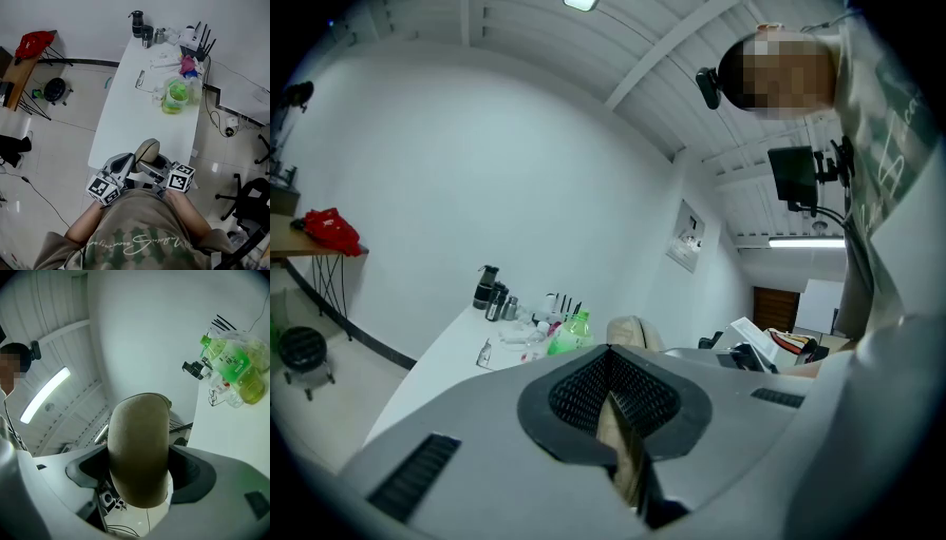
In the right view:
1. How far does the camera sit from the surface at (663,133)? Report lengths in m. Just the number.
1.40
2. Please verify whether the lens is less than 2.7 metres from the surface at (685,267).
Yes
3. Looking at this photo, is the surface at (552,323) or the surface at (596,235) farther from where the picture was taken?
surface at (596,235)
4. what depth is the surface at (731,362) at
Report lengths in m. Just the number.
0.10
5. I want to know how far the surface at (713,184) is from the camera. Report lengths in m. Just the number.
1.67
